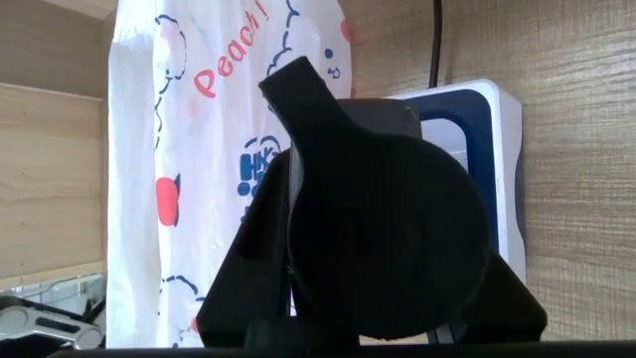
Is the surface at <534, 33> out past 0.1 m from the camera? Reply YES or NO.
YES
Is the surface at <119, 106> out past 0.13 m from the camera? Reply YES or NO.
YES
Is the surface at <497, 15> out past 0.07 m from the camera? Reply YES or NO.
YES
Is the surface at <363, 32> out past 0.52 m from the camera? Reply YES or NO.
NO
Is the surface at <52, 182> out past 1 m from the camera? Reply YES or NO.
NO
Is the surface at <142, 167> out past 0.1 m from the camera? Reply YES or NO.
YES
